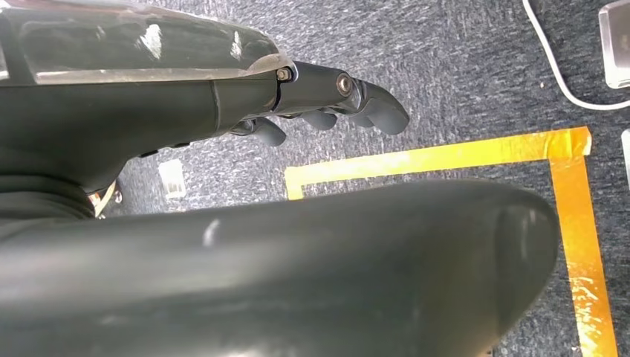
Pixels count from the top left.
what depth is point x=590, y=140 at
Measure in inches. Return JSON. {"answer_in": 19.5}
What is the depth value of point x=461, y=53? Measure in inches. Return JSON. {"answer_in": 22.9}
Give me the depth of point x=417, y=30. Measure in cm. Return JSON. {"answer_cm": 61.9}
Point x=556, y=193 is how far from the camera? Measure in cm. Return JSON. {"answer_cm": 52.4}
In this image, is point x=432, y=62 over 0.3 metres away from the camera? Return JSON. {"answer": true}
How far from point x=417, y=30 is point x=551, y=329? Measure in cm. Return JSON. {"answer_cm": 60.2}
